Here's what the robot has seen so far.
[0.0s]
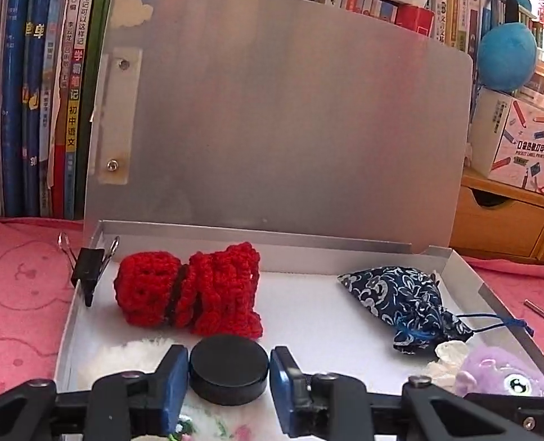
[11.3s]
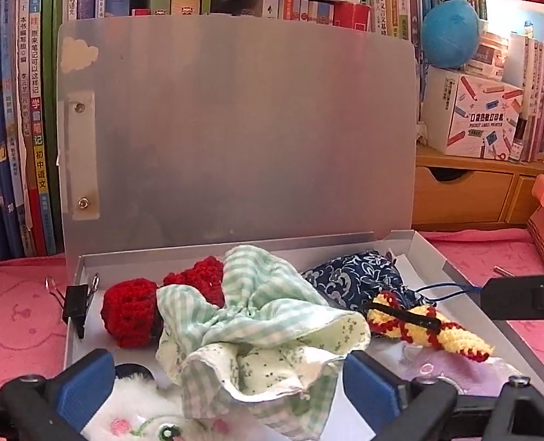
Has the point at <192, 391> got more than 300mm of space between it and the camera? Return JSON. {"result": false}
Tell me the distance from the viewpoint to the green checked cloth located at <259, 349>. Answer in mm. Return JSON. {"result_mm": 144}
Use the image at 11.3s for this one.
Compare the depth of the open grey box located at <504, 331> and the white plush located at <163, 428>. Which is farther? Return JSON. {"result": "open grey box"}
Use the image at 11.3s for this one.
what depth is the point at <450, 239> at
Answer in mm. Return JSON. {"result_mm": 447}
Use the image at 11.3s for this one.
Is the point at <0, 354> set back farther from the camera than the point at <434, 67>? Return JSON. {"result": false}
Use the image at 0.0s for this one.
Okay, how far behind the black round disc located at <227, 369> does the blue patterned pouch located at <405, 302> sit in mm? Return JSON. {"result_mm": 124}
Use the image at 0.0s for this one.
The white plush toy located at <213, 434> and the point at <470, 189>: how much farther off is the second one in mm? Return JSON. {"result_mm": 266}
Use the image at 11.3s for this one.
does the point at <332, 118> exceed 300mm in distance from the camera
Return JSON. {"result": true}
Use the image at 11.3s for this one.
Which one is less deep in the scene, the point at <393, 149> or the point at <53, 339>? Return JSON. {"result": "point at <53, 339>"}
